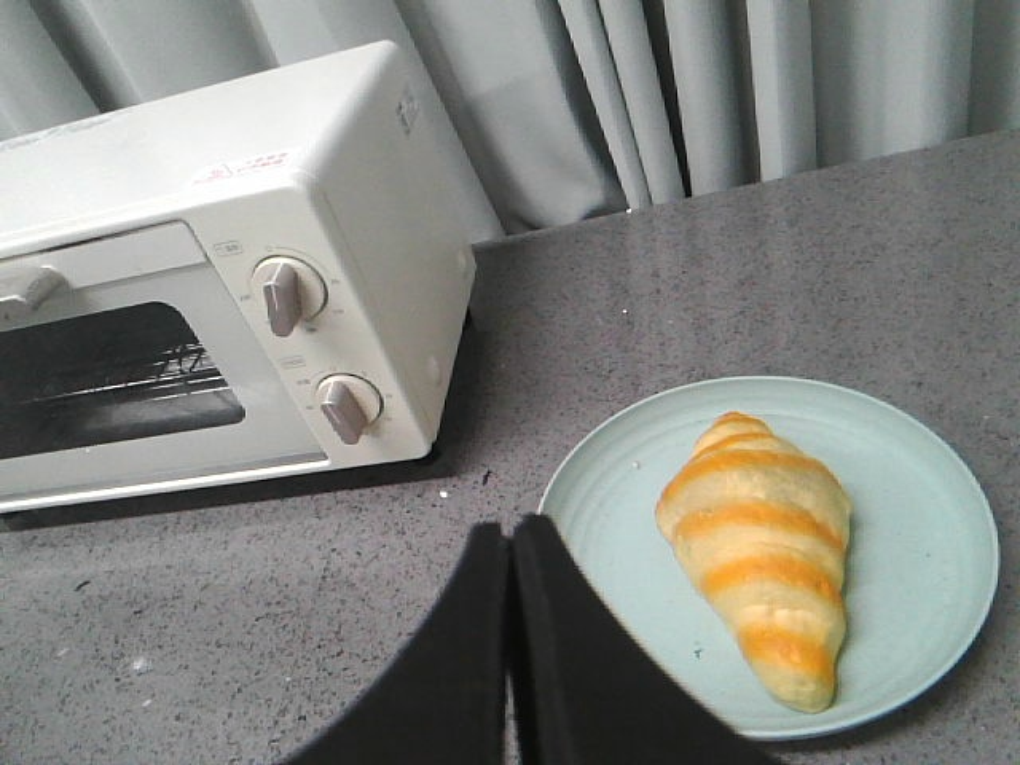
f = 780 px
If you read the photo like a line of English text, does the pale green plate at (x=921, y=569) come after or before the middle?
after

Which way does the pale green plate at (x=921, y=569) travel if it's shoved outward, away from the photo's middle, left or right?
right

